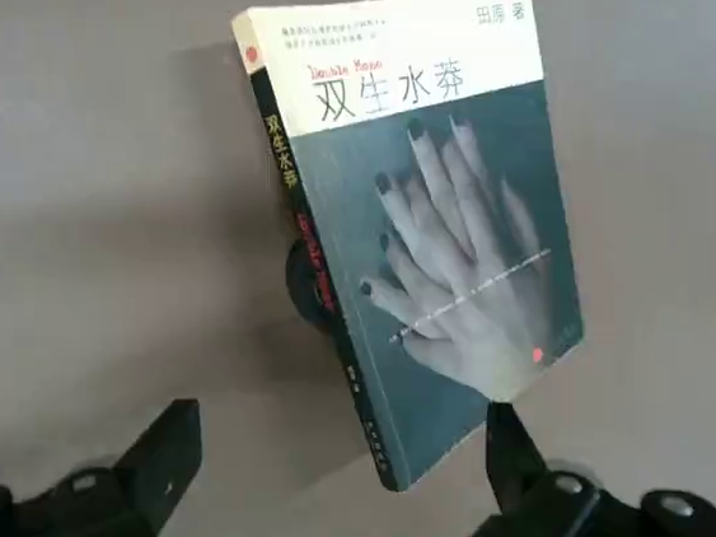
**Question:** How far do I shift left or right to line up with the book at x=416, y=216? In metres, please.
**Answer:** right 0.028 m

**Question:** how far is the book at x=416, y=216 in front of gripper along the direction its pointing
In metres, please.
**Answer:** 0.084 m

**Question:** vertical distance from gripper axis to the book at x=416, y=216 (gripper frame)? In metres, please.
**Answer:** up 0.056 m

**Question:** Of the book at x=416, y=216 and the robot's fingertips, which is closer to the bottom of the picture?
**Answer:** the robot's fingertips

